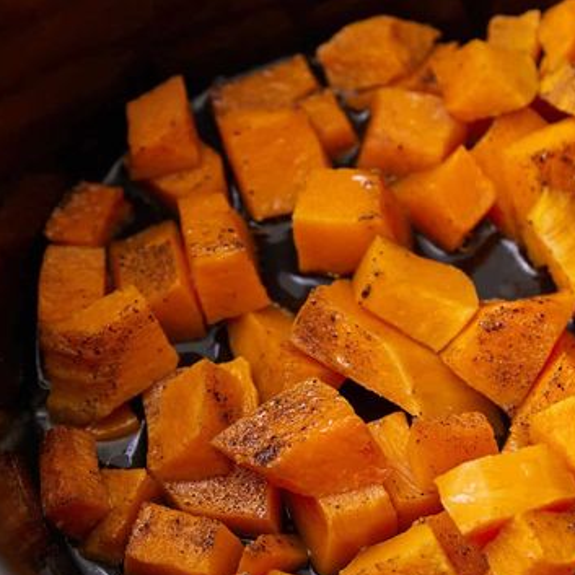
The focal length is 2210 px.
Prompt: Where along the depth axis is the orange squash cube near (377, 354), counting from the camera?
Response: 16.7 inches

